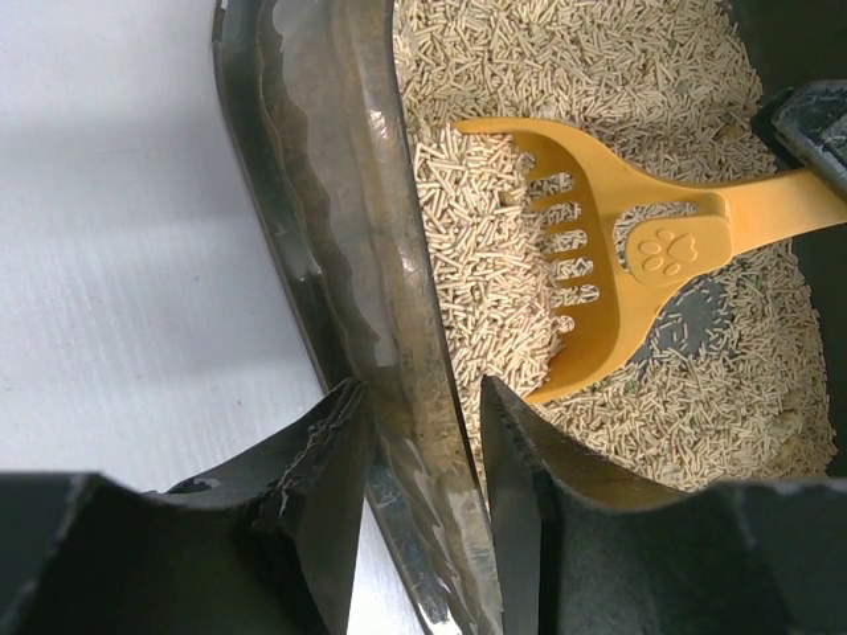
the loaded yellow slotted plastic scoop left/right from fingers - 0.090 m to the right
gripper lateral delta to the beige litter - 0.098 m to the right
